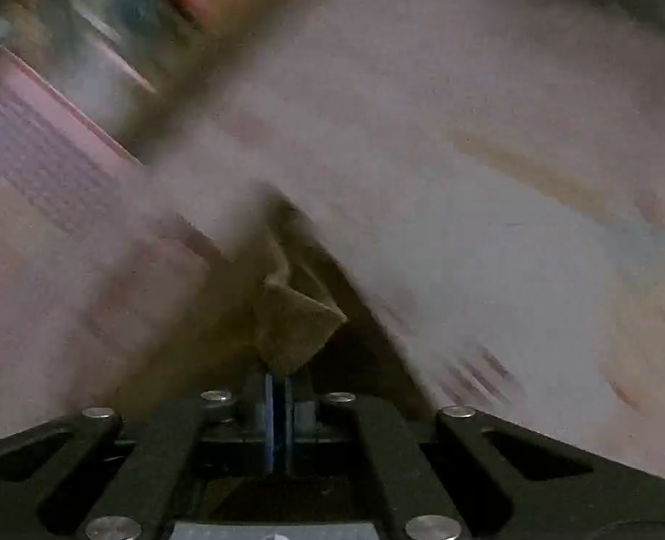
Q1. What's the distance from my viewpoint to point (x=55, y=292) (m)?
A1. 0.540 m

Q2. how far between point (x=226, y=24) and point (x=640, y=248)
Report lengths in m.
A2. 0.506 m

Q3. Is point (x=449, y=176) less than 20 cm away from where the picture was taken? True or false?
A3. false

